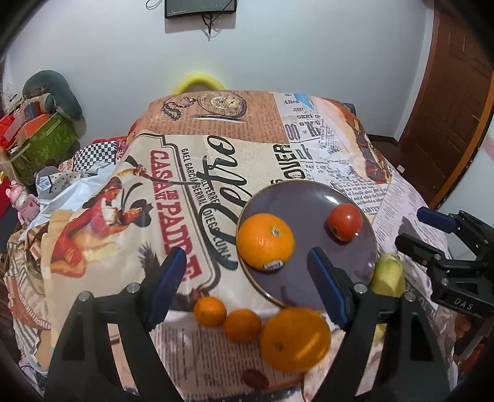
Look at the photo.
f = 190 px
The tomato at pixel x=343, y=221 lies, in relation to the large orange at pixel x=265, y=239, on the right side of it in the image.
Judged by distance to the camera, the dark purple plate at pixel x=304, y=204 versus the large orange at pixel x=265, y=239 is farther.
The displacement taking the dark purple plate at pixel x=304, y=204 to the tomato at pixel x=343, y=221, expressed in the camera's left/right, up/down and forward/back, is 0.04m right, 0.02m down and 0.06m back.
